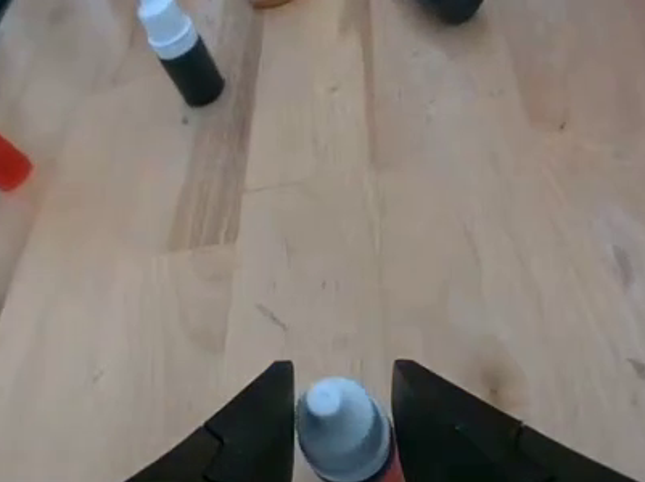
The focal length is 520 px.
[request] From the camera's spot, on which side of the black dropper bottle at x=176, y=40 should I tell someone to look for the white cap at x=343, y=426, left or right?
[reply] right
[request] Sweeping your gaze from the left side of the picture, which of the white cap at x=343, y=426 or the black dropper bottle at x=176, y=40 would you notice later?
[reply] the white cap
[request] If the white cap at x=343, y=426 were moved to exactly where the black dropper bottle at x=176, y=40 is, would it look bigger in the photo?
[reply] no
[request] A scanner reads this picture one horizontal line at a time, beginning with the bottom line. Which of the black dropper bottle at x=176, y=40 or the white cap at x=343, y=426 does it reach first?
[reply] the white cap
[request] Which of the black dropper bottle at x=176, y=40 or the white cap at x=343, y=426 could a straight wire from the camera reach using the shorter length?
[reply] the white cap
